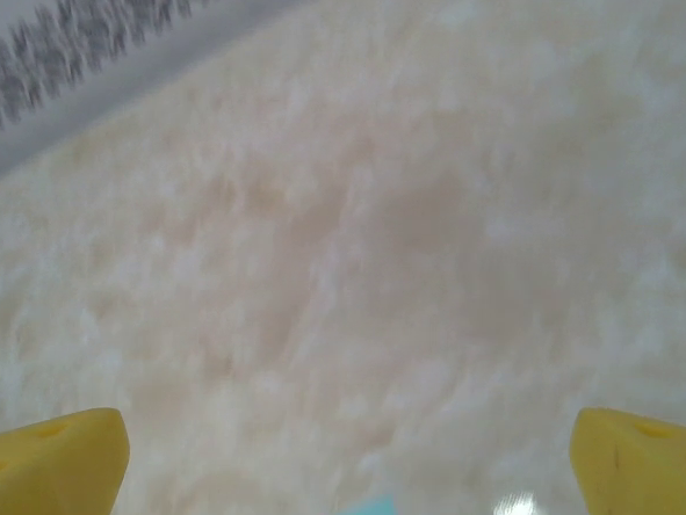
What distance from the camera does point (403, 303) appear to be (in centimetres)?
26.6

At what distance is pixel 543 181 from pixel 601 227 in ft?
0.140

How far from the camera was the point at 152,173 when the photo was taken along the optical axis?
15.81 inches

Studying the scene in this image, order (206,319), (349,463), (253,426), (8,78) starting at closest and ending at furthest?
(349,463) < (253,426) < (206,319) < (8,78)

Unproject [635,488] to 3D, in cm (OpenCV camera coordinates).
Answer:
(4.8, 3.8, 7.3)

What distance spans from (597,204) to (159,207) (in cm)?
32.1

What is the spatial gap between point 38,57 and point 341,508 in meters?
0.514

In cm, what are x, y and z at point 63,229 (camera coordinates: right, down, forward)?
(-25.5, -2.6, 41.5)

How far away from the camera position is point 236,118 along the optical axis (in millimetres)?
391

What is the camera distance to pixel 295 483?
245 mm

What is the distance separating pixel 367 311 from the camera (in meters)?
0.272

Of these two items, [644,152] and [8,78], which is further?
[8,78]

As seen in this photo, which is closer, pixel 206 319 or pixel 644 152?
pixel 644 152

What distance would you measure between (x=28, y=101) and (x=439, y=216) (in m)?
0.484

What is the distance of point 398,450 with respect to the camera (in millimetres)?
232

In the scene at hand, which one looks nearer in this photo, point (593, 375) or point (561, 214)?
point (593, 375)

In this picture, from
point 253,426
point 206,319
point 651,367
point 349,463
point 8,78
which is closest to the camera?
point 651,367

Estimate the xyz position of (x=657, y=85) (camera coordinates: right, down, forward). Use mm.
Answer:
(184, -101, 263)

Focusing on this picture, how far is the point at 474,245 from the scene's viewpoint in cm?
26.4

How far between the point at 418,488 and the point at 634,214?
0.591 feet

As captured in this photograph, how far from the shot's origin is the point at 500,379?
0.748ft

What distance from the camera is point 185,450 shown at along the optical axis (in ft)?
0.913

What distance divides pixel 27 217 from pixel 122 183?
11.9 cm
